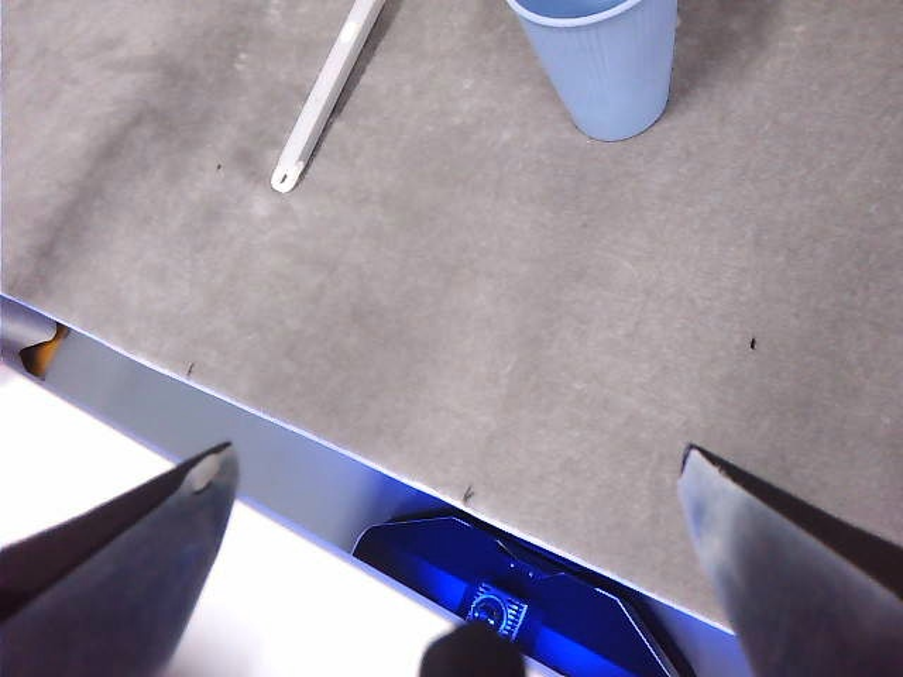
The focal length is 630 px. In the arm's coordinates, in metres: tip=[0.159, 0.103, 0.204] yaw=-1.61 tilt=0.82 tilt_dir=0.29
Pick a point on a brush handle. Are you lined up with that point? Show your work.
Brush handle: pixel (322, 106)
Spot straight below the gripper: (592, 542)
Gap right in the image ≈ -0.160 m
Gap up in the image ≈ 0.287 m
Image right, in the arm's axes = (cos(yaw), sin(yaw)) = (cos(-1.61), sin(-1.61)) = (-0.039, -0.999)
Image up, in the arm's axes = (-sin(yaw), cos(yaw)) = (0.999, -0.039)
Move = gap right × image right + gap up × image up = -0.160 × (-0.039, -0.999) + 0.287 × (0.999, -0.039) = (0.293, 0.149) m
Target = tip + move = (0.159, 0.103) + (0.293, 0.149) = (0.452, 0.252) m
Length of the move = √(0.293² + 0.149²) = 0.329 m
Lined up (within 0.02 m)? 0.329 ≥ 0.02, so no
